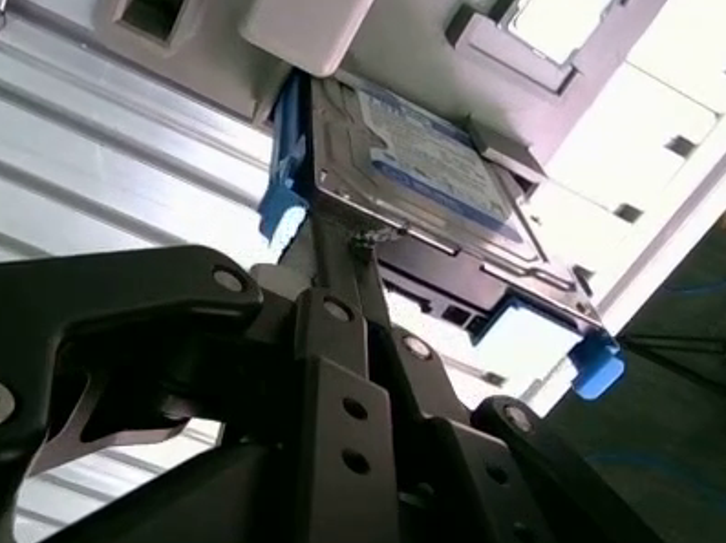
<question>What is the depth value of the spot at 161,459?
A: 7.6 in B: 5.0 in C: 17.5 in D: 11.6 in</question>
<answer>C</answer>
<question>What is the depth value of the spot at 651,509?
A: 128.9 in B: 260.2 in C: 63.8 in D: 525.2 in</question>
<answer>C</answer>
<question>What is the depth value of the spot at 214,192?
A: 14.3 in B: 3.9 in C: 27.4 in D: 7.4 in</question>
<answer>A</answer>
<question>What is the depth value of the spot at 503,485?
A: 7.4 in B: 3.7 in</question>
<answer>B</answer>
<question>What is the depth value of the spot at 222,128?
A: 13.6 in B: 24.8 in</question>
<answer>A</answer>
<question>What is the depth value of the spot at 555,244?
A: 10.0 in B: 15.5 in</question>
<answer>B</answer>
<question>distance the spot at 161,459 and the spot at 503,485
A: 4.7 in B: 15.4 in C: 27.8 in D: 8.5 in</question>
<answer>B</answer>
